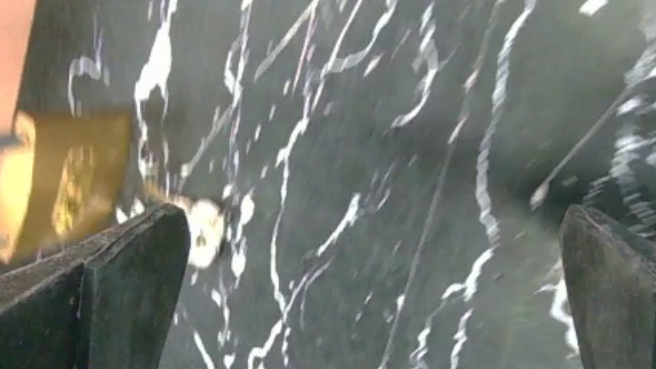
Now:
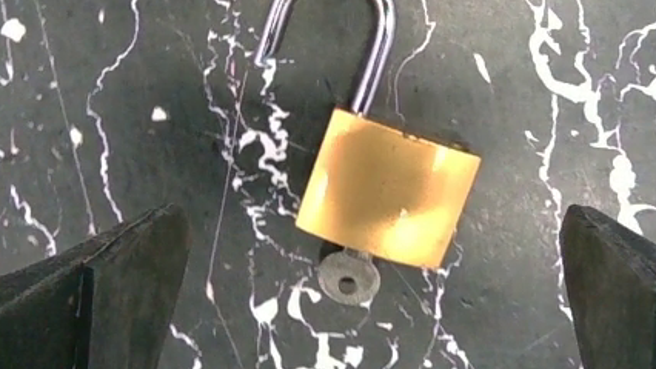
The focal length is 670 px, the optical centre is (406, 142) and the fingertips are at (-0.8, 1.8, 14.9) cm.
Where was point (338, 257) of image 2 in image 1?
out of view
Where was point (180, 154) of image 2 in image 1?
[587, 54]
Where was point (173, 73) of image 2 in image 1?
out of view
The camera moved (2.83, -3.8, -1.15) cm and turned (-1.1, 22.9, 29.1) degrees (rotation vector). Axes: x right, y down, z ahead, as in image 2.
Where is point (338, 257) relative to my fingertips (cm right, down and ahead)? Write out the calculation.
In image 1: out of view, so can't triangulate
Depth by eye ≈ 21.2 cm
Right of the camera = (x - centre x) · depth / focal length = (338 - 406) · 21.2 / 670 = -2.2 cm
Down from the camera = (y - centre y) · depth / focal length = (257 - 142) · 21.2 / 670 = 3.6 cm
From the fingertips = (right, down, depth) - fingertips = (-2.2, 3.6, 21.2) - (-0.8, 1.8, 14.9) = (-1.4, 1.8, 6.3) cm
Between the fingers? no
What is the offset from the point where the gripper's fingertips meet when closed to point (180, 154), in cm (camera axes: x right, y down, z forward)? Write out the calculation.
In image 1: (587, 54)
Lens distortion: small
Corrected for the turn = (587, 54) rotated by (1.1, -22.9, -29.1) degrees = (258, 33)
Parallax in y = 33 - 154 = -121 px
Pixels from centre = 33 - 142 = -109 px
Depth = (focal length · move down - pixels from centre · move ahead) / parallax = (670 · (-3.8) - (-109) · (-1.15)) / (-121) = (-2546 - 125.35) / (-121) = -2671.35 / (-121) = 22.1 cm
Right of the camera = (x - centre x) · depth / focal length = (180 - 406) · 22.1 / 670 = -7.5 cm
Down from the camera = (y - centre y) · depth / focal length = (154 - 142) · 22.1 / 670 = 0.4 cm
From the fingertips = (right, down, depth) - fingertips = (-7.5, 0.4, 22.1) - (-0.8, 1.8, 14.9) = (-6.7, -1.4, 7.2) cm
Between the fingers? no
